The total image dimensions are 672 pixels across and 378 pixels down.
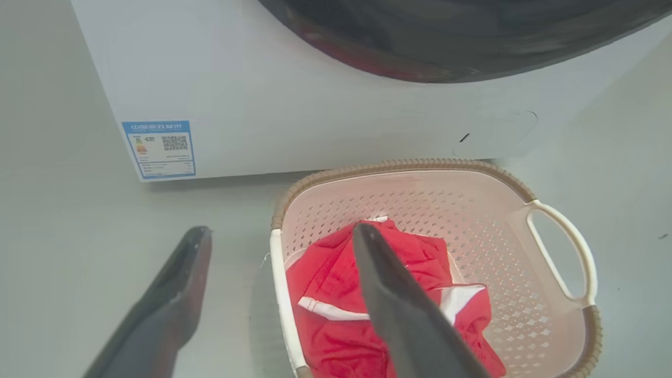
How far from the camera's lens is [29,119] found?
1.501 ft

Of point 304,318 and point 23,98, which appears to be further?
point 23,98

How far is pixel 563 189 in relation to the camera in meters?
0.636

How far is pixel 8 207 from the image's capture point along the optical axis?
388 millimetres

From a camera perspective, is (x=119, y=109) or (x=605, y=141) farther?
(x=605, y=141)

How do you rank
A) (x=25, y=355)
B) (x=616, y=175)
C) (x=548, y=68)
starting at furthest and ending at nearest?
1. (x=616, y=175)
2. (x=548, y=68)
3. (x=25, y=355)

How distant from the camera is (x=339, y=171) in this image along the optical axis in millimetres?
360

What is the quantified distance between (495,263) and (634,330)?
0.877 feet

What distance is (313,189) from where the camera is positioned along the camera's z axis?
0.352 metres

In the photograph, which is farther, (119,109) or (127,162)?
(127,162)

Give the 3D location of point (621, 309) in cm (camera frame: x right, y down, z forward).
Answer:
(40.8, 17.3, 53.5)

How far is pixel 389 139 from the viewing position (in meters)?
0.467

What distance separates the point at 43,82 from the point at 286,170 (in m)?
0.410

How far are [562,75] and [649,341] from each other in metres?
0.395

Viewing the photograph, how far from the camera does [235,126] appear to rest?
0.375 metres

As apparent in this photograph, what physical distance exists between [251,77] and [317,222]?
0.175m

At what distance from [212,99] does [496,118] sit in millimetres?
353

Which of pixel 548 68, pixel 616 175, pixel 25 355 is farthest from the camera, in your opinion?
pixel 616 175

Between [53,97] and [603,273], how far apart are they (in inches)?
34.14

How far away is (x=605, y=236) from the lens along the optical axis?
604mm

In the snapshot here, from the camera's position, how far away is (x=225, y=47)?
289 millimetres

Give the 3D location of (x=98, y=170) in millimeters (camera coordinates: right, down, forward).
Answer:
(-320, -26, 444)

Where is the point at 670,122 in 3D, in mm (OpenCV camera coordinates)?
(713, -141, 824)
